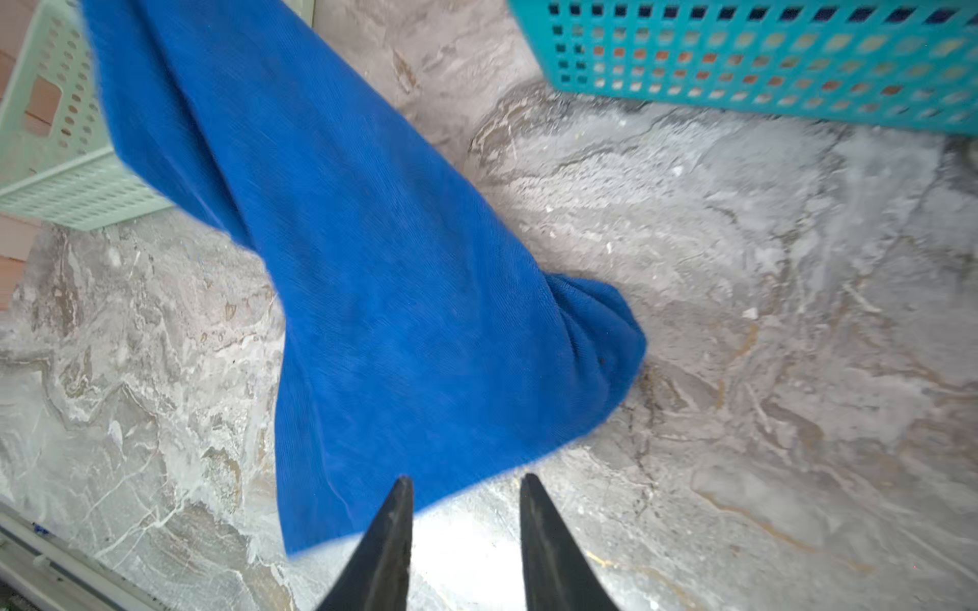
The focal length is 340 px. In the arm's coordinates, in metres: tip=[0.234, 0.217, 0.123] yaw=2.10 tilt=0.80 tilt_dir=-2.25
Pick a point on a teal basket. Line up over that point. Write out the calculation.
Teal basket: at (864, 62)
Where the gripper would land: (528, 448)
Offset right in the image: about 0.159 m
Offset up in the image: about 0.154 m
Image right, in the arm's axes = (cos(yaw), sin(yaw)) = (cos(2.10), sin(2.10)) = (-0.505, 0.863)
Image up, in the arm's axes = (-sin(yaw), cos(yaw)) = (-0.863, -0.505)
Move = offset right * image right + offset up * image up = 0.159 * (-0.505, 0.863) + 0.154 * (-0.863, -0.505) = (-0.213, 0.059) m
New position = tip + move = (0.234, 0.217) + (-0.213, 0.059) = (0.021, 0.276) m
Length of the move = sqrt((-0.213)^2 + 0.059^2) = 0.221 m
Lined up to begin with (within 0.02 m)? 0.221 >= 0.02, so no
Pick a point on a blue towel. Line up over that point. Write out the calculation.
Blue towel: at (436, 332)
Where the gripper would land: (528, 448)
Offset right in the image: about -0.039 m
Offset up in the image: about 0.056 m
Image right, in the arm's axes = (cos(yaw), sin(yaw)) = (cos(2.10), sin(2.10)) = (-0.505, 0.863)
Image up, in the arm's axes = (-sin(yaw), cos(yaw)) = (-0.863, -0.505)
Move = offset right * image right + offset up * image up = -0.039 * (-0.505, 0.863) + 0.056 * (-0.863, -0.505) = (-0.029, -0.062) m
New position = tip + move = (0.234, 0.217) + (-0.029, -0.062) = (0.205, 0.155) m
Length of the move = sqrt((-0.029)^2 + (-0.062)^2) = 0.068 m
Lined up to begin with (within 0.02 m)? 0.068 >= 0.02, so no
